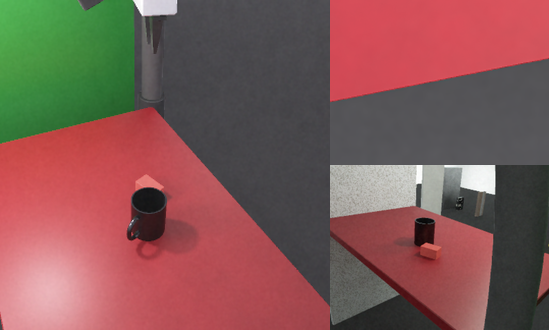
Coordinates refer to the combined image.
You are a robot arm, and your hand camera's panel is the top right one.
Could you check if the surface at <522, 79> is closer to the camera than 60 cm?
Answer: nope
